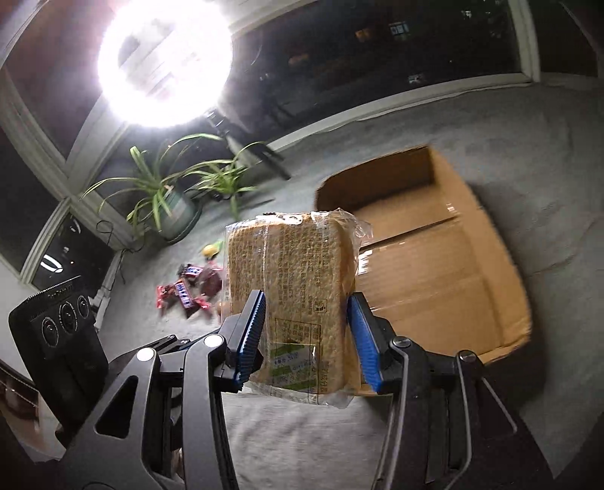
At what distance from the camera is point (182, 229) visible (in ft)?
1.79

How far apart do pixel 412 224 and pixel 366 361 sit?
23.1cm

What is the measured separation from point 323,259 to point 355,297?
0.03 meters

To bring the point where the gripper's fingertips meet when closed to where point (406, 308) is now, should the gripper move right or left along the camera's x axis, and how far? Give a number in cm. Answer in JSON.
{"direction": "right", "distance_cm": 10.7}

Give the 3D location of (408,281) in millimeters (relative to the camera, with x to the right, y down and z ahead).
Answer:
(116, 48, 235)

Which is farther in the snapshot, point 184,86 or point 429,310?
point 184,86

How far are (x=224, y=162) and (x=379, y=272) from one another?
355 millimetres

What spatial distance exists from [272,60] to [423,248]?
49.2 cm

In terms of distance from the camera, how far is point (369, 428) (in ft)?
0.53

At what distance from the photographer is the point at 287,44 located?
379mm

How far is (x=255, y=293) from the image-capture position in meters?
0.11

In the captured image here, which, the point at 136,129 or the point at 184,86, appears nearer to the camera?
the point at 184,86

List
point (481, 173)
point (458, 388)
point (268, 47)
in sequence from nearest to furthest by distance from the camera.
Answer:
1. point (458, 388)
2. point (481, 173)
3. point (268, 47)

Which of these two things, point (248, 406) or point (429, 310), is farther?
point (248, 406)

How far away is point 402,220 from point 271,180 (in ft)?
1.03

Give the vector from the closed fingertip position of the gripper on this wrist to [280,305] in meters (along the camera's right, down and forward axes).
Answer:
(-0.013, 0.000, -0.006)

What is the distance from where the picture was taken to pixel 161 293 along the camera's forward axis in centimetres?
42.2

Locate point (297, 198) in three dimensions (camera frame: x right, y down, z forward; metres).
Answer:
(-0.010, -0.071, 0.417)

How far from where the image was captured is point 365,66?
0.42 meters

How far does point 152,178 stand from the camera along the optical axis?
468mm

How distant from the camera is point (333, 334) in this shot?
0.11 meters

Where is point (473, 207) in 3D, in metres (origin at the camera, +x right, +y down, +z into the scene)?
(0.175, -0.031, 0.191)

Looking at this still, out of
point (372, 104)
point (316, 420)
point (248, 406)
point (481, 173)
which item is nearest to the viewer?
point (316, 420)

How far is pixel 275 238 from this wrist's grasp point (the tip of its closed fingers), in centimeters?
4.1

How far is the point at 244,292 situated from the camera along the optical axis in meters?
0.14

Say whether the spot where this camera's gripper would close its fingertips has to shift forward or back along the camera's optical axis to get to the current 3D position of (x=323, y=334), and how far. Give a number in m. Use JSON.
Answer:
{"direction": "back", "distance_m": 0.019}

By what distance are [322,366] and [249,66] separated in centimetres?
57.3
